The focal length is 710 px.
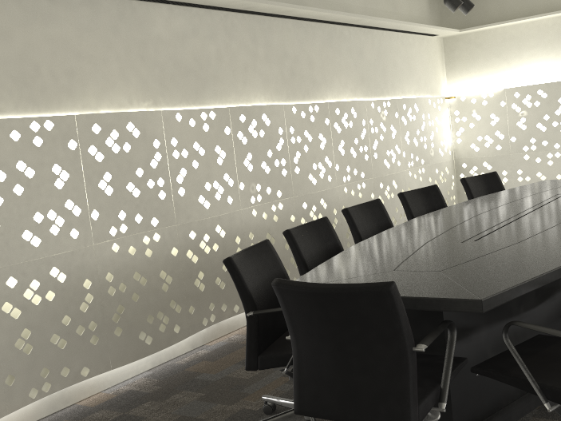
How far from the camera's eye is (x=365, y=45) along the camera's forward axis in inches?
238

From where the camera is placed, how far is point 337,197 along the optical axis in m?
5.48

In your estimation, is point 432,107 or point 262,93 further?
point 432,107

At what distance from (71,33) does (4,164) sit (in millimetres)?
805

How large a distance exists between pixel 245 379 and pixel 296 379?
1378 millimetres

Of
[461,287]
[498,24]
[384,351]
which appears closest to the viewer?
[384,351]

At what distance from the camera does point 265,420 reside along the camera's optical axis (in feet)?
9.18

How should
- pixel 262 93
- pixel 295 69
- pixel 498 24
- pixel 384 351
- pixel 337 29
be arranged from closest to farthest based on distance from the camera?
1. pixel 384 351
2. pixel 262 93
3. pixel 295 69
4. pixel 337 29
5. pixel 498 24

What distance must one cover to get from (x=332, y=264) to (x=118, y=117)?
153cm

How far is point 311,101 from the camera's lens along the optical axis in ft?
17.5

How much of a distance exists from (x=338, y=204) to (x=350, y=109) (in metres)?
0.78

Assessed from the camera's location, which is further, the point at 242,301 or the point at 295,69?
the point at 295,69

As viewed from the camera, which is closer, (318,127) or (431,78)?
(318,127)

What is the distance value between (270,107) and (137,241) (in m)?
1.46

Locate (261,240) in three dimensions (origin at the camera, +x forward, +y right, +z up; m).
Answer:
(4.69, -0.13, -0.20)

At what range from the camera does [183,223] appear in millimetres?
4079

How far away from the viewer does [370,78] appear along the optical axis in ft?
20.0

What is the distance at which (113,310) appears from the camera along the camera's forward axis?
12.0 feet

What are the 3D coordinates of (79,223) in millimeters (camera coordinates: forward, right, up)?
(3489, -988, -63)

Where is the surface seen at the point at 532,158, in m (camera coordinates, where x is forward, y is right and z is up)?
(6.93, 2.48, 0.51)

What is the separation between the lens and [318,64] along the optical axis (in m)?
5.43

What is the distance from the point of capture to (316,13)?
5.02 m

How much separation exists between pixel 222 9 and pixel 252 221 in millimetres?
1362
